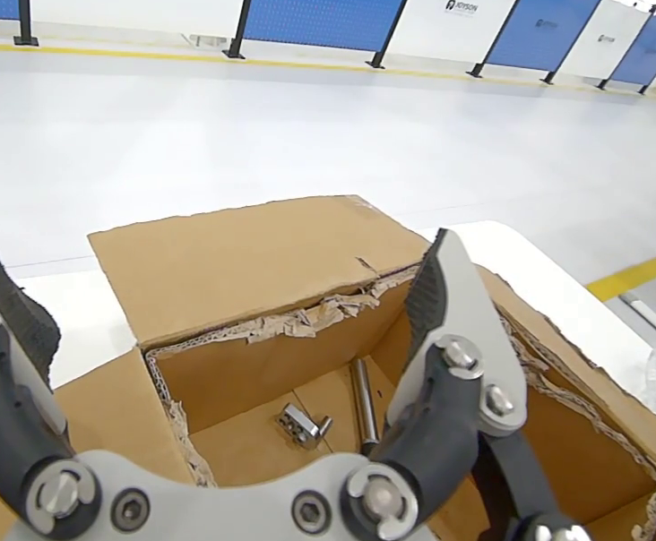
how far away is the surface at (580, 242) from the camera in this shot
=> That's 262 centimeters.
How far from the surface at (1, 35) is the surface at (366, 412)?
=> Somewhere around 285 centimeters.
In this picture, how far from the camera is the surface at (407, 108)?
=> About 326 centimeters from the camera.
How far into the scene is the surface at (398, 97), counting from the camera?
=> 342 centimeters or so.
